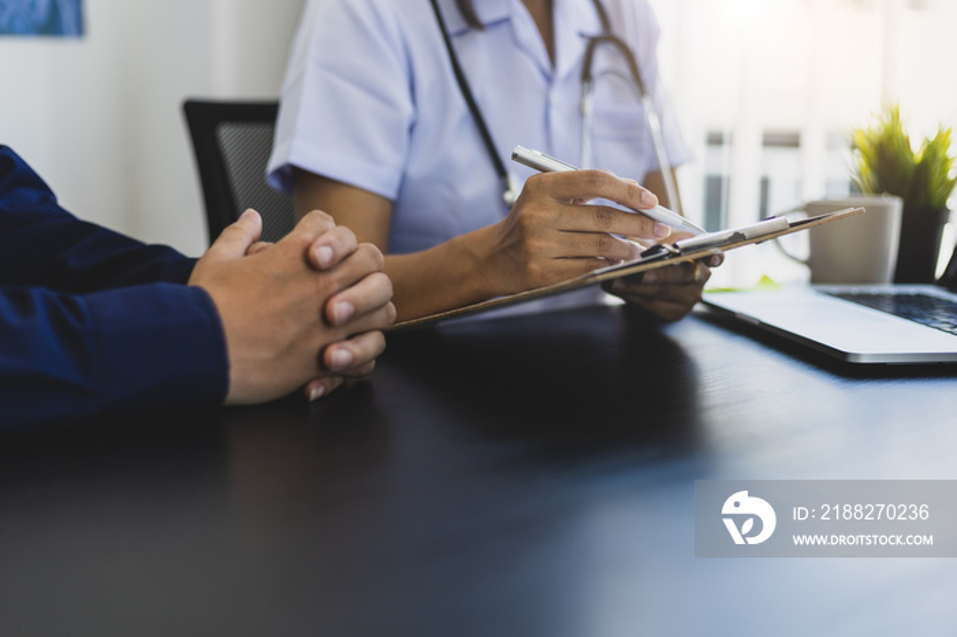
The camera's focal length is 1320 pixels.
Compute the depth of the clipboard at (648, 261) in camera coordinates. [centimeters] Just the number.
82.7
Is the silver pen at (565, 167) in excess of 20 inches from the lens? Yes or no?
Yes
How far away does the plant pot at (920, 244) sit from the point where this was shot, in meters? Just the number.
1.288
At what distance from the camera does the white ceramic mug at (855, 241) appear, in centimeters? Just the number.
124.8
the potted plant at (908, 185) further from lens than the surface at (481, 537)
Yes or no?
Yes
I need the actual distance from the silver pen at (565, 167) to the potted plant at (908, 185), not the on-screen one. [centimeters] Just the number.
49.0
